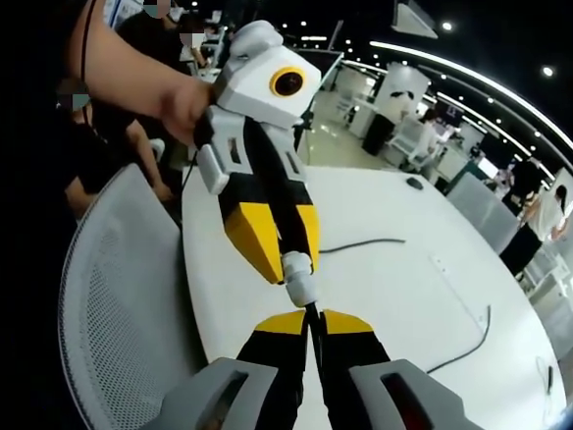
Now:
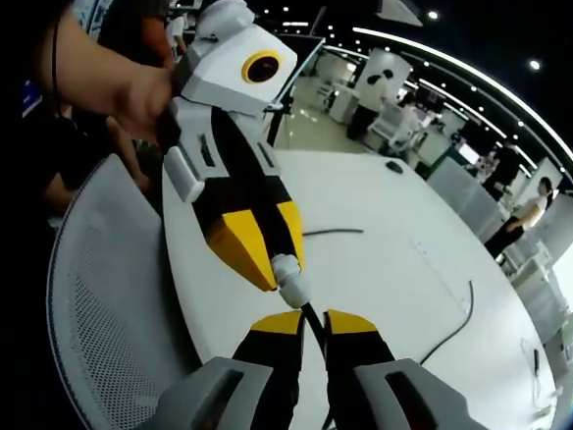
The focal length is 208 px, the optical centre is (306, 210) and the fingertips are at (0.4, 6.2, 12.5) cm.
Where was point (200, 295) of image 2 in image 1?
[215, 301]
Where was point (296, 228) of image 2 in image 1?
[314, 230]
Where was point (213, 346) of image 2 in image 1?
[224, 351]
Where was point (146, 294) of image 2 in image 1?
[160, 297]
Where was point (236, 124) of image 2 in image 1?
[267, 133]
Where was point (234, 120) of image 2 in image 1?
[265, 130]
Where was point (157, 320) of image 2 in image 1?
[169, 323]
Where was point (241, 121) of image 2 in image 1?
[272, 132]
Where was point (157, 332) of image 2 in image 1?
[168, 334]
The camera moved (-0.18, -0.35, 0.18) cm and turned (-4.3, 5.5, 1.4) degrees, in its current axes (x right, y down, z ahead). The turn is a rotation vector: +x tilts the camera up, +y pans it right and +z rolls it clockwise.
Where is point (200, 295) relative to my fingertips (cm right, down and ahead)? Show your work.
In image 1: (215, 301)
Lens distortion: too large to triangulate
Depth ≈ 26.0 cm
Right of the camera ≈ -15.7 cm
Down from the camera ≈ 12.4 cm
Offset = (right, down, depth) − fingertips = (-15.7, 12.4, 26.0) − (0.4, 6.2, 12.5) = (-16.1, 6.2, 13.5) cm
Between the fingers? no
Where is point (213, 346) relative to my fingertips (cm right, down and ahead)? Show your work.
In image 1: (224, 351)
Lens distortion: too large to triangulate
Depth ≈ 21.4 cm
Right of the camera ≈ -12.5 cm
Down from the camera ≈ 18.1 cm
Offset = (right, down, depth) − fingertips = (-12.5, 18.1, 21.4) − (0.4, 6.2, 12.5) = (-12.9, 11.9, 8.9) cm
Between the fingers? no
